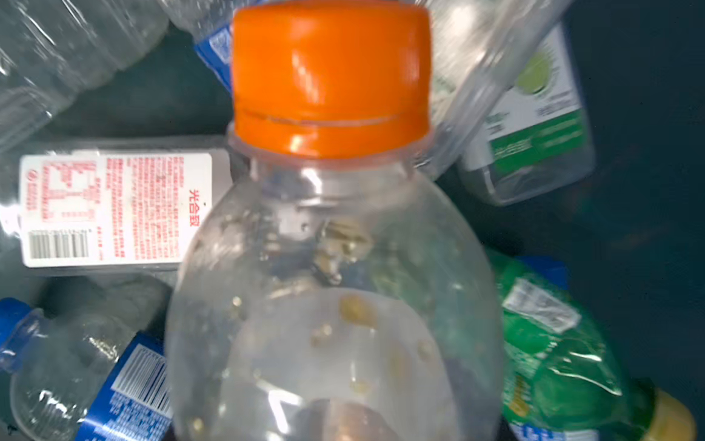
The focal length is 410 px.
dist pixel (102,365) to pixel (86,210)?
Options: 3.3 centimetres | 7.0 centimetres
7.0 centimetres

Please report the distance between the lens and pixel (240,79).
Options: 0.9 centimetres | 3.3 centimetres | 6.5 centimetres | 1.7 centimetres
6.5 centimetres

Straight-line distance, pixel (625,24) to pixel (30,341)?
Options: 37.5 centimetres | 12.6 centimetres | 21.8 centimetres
37.5 centimetres

